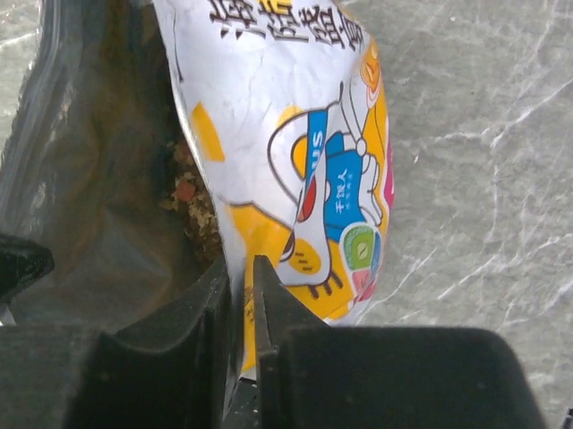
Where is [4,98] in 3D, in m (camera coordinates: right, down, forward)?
(-0.287, -0.118, 0.370)

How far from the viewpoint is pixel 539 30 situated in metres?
0.437

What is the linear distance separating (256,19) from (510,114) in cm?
37.0

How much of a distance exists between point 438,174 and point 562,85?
0.557 ft

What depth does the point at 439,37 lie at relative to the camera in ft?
1.388

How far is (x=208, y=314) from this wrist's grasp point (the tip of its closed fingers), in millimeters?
61

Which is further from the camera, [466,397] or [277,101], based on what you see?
[277,101]

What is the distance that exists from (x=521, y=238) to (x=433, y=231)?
0.102 m

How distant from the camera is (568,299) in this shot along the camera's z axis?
46.3cm

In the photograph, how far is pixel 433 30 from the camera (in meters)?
0.422

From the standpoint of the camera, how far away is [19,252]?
15.3 centimetres

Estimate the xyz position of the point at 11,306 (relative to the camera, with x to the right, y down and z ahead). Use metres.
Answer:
(-0.125, 0.042, 0.166)

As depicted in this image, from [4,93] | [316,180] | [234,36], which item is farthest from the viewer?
[4,93]

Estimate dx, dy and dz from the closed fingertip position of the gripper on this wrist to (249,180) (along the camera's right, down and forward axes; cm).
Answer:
(0.1, -3.2, 1.6)

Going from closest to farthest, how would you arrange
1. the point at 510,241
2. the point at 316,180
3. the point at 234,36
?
the point at 234,36 < the point at 316,180 < the point at 510,241

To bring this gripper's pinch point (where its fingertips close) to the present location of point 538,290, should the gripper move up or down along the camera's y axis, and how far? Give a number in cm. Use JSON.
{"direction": "down", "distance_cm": 6.8}

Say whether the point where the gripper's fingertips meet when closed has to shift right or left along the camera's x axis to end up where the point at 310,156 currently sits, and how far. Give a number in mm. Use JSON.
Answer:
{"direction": "right", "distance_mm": 28}

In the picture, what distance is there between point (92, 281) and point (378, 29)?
0.371 meters

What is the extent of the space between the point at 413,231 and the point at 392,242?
2.6cm

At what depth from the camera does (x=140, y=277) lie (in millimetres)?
228

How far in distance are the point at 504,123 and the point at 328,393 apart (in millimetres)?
484

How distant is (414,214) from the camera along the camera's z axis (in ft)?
1.419

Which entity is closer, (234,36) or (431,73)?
(234,36)

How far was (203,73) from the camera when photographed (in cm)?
15.7

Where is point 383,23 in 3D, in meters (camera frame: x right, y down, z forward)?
(0.101, -0.201, 0.414)

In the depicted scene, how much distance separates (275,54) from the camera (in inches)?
6.89
